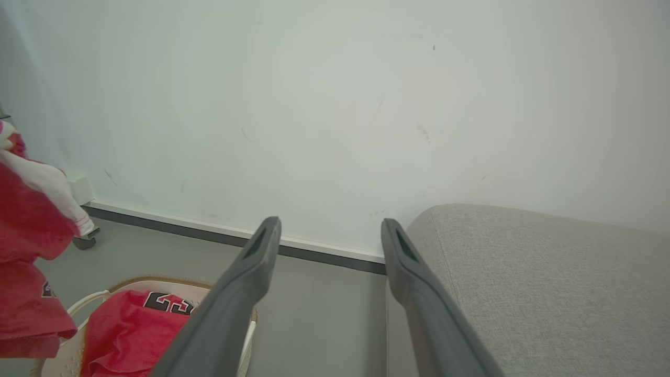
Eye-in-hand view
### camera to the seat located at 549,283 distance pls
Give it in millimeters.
287 millimeters

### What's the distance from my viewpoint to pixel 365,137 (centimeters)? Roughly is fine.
59 centimeters

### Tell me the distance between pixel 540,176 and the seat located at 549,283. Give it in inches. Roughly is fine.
15 inches

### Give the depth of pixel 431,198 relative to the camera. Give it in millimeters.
630 millimeters

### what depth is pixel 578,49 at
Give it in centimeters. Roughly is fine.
44 centimeters

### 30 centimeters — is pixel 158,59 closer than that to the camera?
nope

